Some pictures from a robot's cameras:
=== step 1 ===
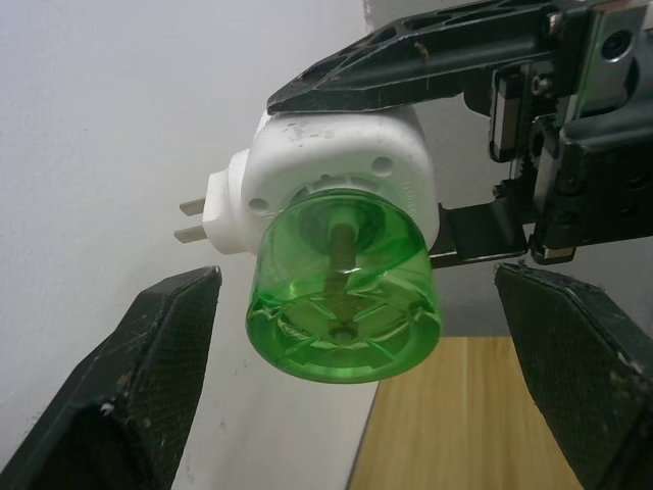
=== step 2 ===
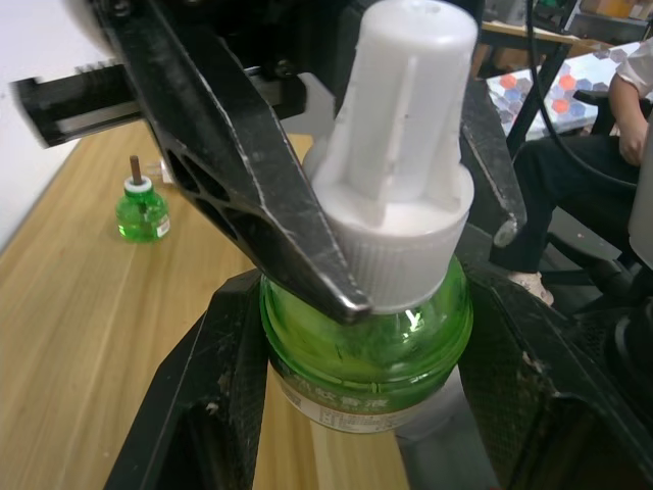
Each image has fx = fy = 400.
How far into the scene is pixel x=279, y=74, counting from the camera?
The camera is 100 mm from pixel x=279, y=74.
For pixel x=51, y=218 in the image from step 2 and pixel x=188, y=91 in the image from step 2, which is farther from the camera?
Probably pixel x=51, y=218 in the image from step 2.
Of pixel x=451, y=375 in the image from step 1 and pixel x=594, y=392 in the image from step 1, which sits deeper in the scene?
It's pixel x=451, y=375 in the image from step 1.
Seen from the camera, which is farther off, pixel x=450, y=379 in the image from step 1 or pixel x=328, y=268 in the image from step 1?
Probably pixel x=450, y=379 in the image from step 1.
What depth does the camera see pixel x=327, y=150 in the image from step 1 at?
97 mm.
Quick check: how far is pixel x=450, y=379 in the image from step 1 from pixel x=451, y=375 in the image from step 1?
Roughly 6 mm.
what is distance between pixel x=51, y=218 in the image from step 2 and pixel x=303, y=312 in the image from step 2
About 383 mm.
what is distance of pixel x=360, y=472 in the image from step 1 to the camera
Close to 388 mm.
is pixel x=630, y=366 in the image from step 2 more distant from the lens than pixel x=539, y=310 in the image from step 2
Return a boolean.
True
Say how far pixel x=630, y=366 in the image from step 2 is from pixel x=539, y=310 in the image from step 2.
I'd say 252 mm.
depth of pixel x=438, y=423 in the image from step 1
421 mm or so.
